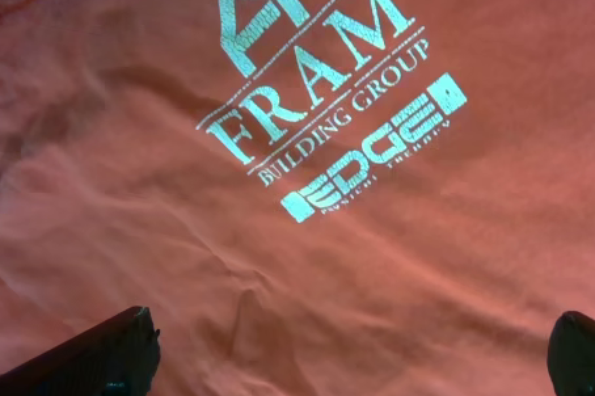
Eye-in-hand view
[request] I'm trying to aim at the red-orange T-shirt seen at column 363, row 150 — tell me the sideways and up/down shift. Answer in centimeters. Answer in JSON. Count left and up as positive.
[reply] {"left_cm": -0.4, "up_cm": 0.2}
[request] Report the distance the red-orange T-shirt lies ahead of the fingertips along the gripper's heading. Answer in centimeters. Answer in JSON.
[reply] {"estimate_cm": 10.7}
